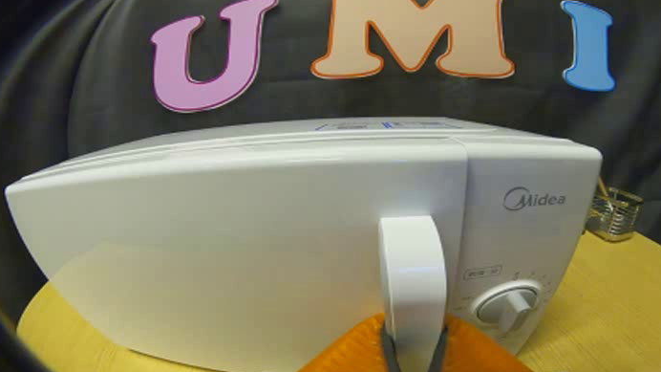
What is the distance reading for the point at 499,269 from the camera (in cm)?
11.9

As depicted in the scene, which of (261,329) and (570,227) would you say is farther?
(261,329)

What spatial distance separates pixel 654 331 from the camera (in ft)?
0.459

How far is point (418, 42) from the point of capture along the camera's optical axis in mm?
455

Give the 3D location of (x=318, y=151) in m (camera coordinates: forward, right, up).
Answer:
(0.112, -0.005, 0.014)

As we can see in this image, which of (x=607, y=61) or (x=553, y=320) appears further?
(x=607, y=61)

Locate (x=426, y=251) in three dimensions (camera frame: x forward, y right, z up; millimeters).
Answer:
(101, 33, -26)

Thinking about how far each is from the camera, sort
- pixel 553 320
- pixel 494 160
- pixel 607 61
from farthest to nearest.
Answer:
pixel 607 61 > pixel 553 320 > pixel 494 160

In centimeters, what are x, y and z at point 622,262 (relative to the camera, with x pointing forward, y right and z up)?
(27.1, 40.4, -12.3)

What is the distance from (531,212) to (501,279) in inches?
1.63

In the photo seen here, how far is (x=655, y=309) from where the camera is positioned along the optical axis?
0.543 ft

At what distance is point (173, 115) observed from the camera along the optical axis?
0.558 meters

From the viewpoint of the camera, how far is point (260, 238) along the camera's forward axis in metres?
0.125

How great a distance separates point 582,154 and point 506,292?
3.30 inches

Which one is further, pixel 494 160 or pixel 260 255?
pixel 260 255

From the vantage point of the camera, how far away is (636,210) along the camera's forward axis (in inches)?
11.61

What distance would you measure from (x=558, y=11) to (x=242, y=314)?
0.699 metres

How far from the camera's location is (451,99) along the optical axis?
48.5cm

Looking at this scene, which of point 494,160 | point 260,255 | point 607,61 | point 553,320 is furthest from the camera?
point 607,61

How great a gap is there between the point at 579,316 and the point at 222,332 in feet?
1.096

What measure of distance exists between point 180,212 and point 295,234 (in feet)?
0.182

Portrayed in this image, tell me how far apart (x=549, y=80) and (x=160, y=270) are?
626 millimetres

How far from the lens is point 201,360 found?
183mm
